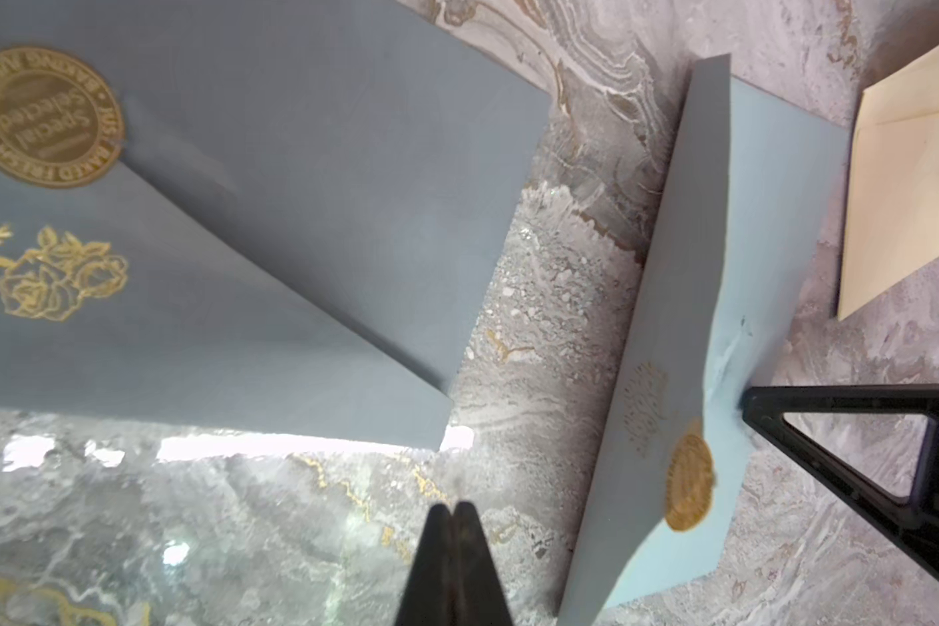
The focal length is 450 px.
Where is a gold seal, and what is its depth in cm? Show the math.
Pixel: (42, 122)
Opposite edges: (24, 181), (60, 52)
Span in pixels = √((60 - 24)² + (181 - 52)²) = 134 px
Real span ≈ 2.4 cm
Depth = focal length × real span / span in pixels = 450 × 2.4 / 134 = 8.1 cm
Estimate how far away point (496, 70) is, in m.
0.13
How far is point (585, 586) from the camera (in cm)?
17.5
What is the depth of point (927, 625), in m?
0.46
